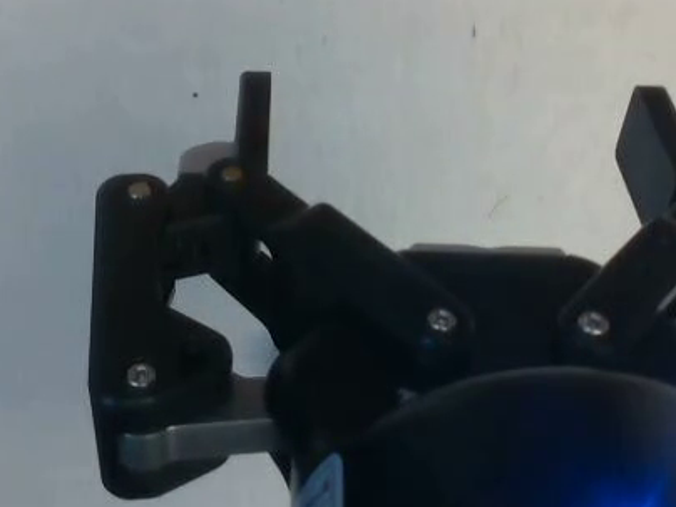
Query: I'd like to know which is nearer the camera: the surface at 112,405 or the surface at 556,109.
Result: the surface at 112,405
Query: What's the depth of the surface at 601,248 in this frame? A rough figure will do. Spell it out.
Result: forty-six centimetres
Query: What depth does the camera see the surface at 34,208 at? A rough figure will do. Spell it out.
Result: forty-five centimetres
